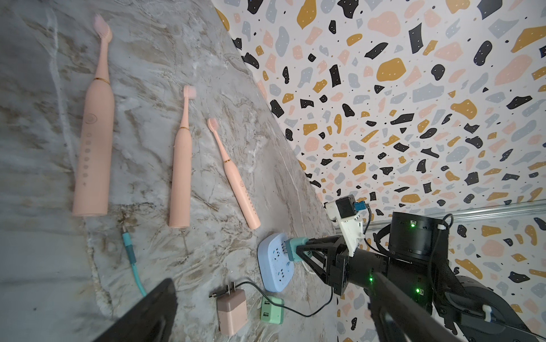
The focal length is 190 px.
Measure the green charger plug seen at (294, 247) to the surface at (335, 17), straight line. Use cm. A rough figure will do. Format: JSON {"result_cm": 50}
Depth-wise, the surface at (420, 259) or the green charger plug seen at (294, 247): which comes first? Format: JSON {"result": "surface at (420, 259)"}
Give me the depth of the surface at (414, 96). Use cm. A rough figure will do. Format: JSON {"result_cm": 53}
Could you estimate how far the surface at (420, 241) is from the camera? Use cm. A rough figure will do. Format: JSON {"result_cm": 27}
